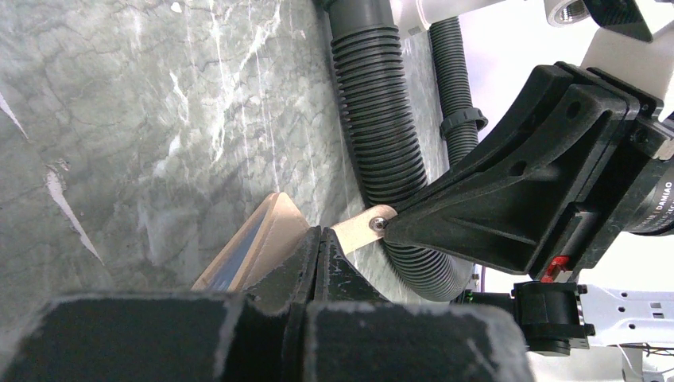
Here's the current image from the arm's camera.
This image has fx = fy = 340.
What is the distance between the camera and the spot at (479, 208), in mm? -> The depth is 185 mm.
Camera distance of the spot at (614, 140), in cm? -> 14.2 cm, roughly.
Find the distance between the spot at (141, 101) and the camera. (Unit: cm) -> It's 11.7 cm away.
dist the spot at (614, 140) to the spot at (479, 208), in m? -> 0.065 m or so.
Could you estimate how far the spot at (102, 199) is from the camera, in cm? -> 10.3 cm from the camera.
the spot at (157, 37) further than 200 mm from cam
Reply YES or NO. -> NO.
